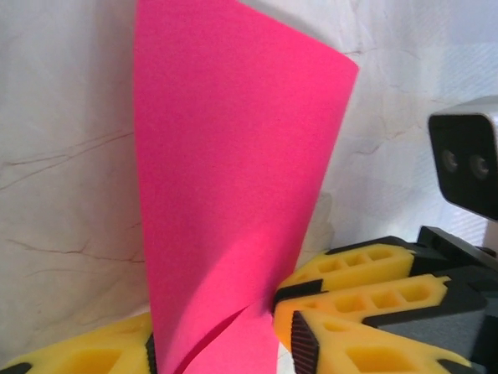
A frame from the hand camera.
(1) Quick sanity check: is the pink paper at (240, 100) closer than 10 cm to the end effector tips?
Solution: yes
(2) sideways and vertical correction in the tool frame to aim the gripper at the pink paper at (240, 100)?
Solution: 0.3 cm to the right and 5.7 cm up
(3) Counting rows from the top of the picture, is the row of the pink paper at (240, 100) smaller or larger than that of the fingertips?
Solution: smaller
